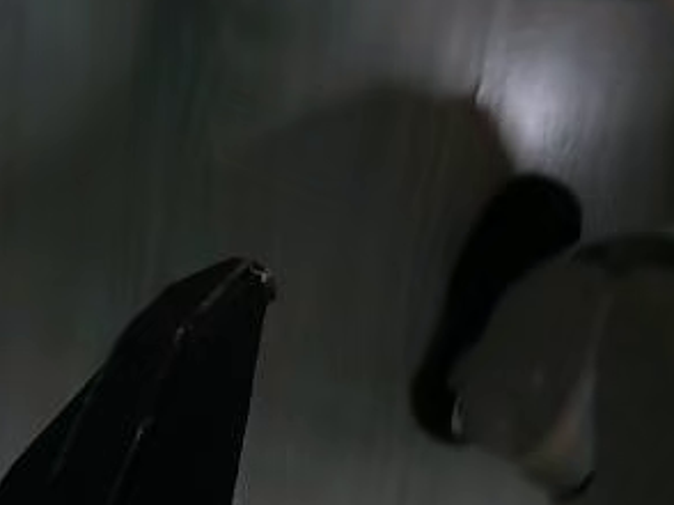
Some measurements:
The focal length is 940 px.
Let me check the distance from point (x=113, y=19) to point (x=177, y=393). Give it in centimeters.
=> 56.6cm
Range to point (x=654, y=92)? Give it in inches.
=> 23.1in
